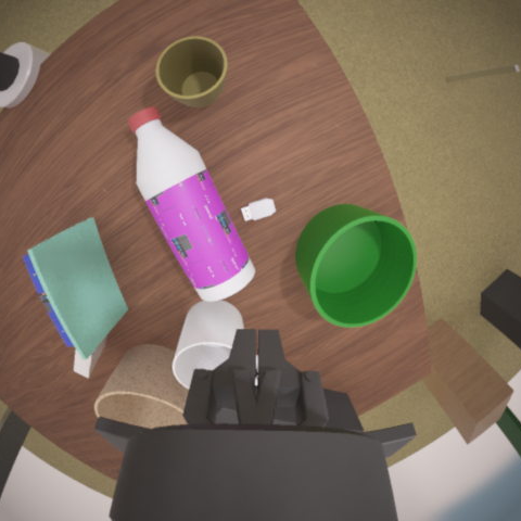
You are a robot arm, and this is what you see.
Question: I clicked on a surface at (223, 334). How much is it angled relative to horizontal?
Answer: 88°

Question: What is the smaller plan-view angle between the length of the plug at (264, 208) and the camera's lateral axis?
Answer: 16°

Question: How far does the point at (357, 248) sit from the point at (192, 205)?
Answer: 208mm

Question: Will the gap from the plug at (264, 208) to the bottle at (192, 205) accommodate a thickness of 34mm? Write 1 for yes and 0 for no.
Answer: 0

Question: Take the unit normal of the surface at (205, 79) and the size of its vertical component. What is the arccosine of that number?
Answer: 1°

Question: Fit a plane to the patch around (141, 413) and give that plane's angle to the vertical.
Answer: 7°

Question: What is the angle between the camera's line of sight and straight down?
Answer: 23°

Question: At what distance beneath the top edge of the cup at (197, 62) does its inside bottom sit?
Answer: 71mm

